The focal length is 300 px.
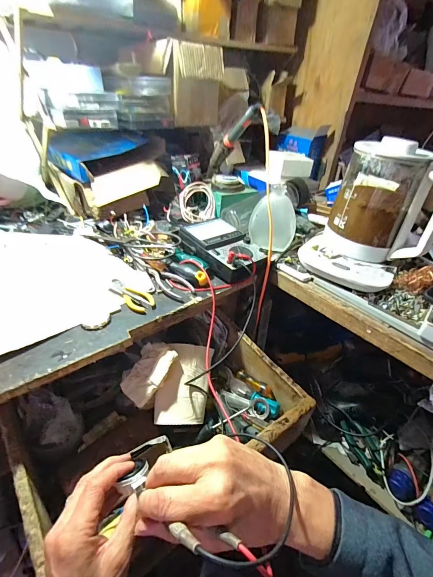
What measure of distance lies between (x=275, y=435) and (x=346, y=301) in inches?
9.75

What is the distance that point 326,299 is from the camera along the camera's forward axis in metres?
0.53

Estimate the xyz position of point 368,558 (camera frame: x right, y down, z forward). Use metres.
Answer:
(0.127, 0.226, 0.254)

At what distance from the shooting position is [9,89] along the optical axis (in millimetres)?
765

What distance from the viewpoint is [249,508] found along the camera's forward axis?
0.24 m

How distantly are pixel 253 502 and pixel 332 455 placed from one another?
0.56m

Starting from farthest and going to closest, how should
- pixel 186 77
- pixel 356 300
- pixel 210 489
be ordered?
pixel 186 77 > pixel 356 300 > pixel 210 489

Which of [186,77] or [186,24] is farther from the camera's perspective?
[186,24]

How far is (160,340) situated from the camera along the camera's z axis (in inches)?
24.31

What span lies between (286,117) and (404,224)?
2.435 feet

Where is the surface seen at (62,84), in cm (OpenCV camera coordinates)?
(-31.4, -41.6, 61.9)

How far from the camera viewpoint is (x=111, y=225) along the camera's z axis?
2.122 ft

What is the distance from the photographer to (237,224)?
652mm

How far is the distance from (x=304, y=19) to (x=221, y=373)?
1065 mm

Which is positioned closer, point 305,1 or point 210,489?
point 210,489

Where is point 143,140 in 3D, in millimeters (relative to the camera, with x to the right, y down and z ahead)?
(-169, -344, 706)

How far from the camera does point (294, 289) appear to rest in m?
0.58

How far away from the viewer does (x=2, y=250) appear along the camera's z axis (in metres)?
0.58

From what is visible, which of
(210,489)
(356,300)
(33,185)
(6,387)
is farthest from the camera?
(33,185)

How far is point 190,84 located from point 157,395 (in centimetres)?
65.5

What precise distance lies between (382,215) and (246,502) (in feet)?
1.60

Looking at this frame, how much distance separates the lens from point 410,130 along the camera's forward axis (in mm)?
1778

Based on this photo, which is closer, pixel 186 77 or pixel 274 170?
pixel 186 77
